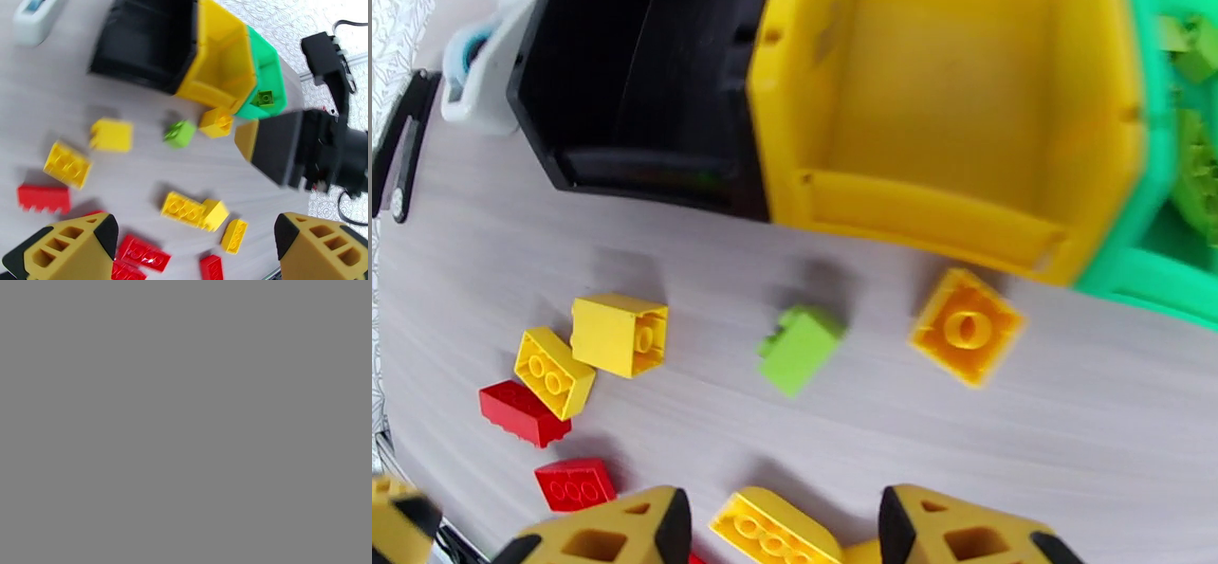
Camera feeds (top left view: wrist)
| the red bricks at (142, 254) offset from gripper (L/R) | left 6.2 centimeters |
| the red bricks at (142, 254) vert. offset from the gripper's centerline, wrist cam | down 14.0 centimeters |
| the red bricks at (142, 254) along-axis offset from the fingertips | 5.6 centimeters |
